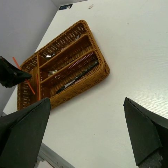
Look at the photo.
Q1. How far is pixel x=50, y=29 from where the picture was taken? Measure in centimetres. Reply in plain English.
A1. It's 81.1 centimeters away.

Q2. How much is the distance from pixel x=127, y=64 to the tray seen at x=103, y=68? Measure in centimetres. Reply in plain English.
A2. Somewhere around 9.0 centimeters.

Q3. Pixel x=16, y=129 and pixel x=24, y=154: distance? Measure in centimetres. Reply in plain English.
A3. Looks like 2.3 centimeters.

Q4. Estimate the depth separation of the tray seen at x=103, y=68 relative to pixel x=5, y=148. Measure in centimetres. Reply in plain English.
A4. About 34.8 centimeters further away.

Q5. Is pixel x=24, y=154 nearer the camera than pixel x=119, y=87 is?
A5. Yes

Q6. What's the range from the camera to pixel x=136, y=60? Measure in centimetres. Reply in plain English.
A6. Depth: 43.5 centimeters.

